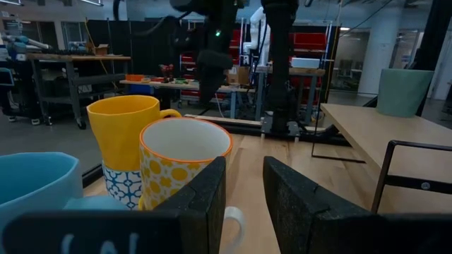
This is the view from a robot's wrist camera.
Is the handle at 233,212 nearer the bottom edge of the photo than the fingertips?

Yes.

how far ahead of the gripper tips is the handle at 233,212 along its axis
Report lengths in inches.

4.0 inches.

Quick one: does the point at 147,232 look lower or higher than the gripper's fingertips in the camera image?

Lower.

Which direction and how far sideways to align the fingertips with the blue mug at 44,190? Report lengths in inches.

Left: 4.0 inches.

